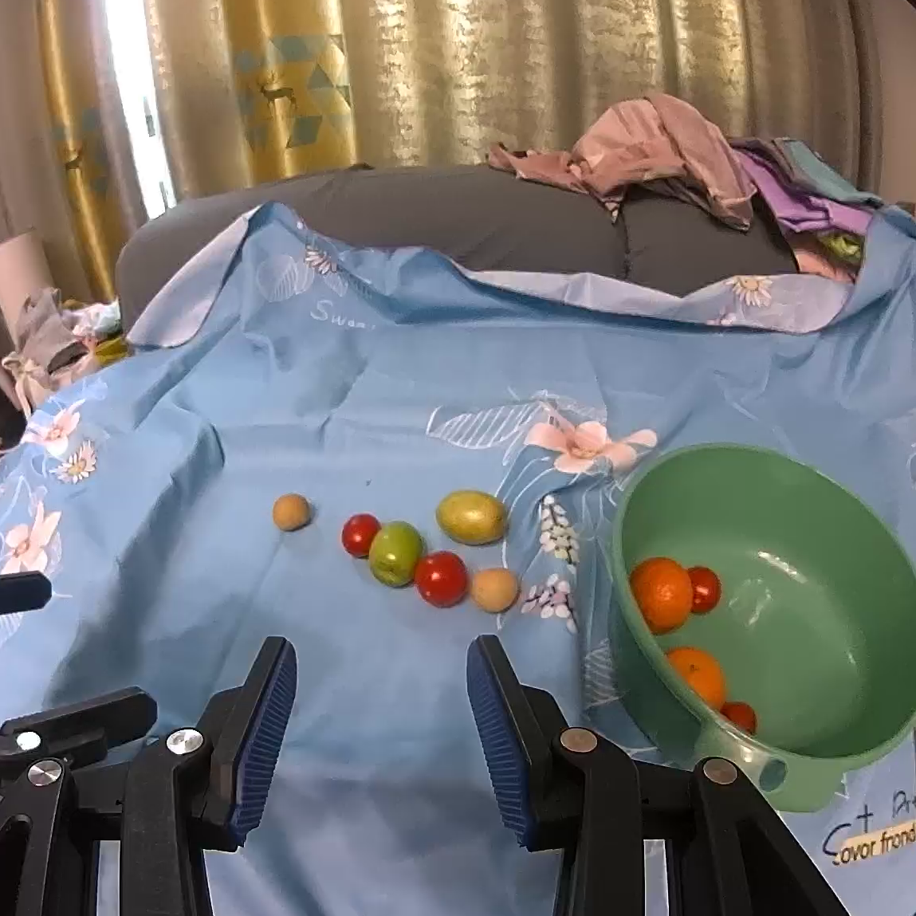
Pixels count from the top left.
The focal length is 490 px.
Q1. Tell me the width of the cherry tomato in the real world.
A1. about 31 mm

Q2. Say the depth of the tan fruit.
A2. about 266 mm

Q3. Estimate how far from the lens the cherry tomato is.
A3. about 273 mm

